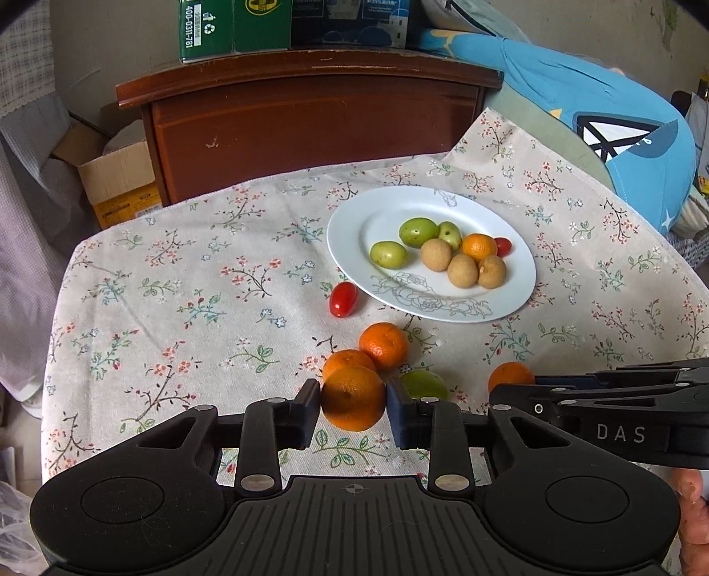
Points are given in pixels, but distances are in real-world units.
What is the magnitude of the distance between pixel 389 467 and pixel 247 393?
0.336 feet

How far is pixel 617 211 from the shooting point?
11.37 inches

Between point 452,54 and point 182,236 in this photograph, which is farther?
point 452,54

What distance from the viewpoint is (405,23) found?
0.451m

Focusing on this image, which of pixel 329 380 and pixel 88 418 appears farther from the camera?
pixel 88 418

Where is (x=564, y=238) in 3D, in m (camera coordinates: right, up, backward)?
(0.268, 0.067, -0.362)

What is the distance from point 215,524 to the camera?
44 millimetres

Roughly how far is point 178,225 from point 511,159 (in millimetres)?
441

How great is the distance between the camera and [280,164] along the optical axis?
0.383 metres

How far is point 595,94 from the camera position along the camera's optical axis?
0.265 metres

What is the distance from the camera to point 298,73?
29.7cm

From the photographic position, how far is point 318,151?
0.392 meters

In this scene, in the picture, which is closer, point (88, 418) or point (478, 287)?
point (88, 418)

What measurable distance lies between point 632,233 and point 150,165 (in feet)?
2.115

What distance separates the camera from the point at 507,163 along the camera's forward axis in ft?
1.378

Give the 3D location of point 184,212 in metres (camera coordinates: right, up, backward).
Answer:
(-0.194, 0.089, -0.339)

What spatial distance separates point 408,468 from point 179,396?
155 mm

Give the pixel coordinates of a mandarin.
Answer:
[353,398]
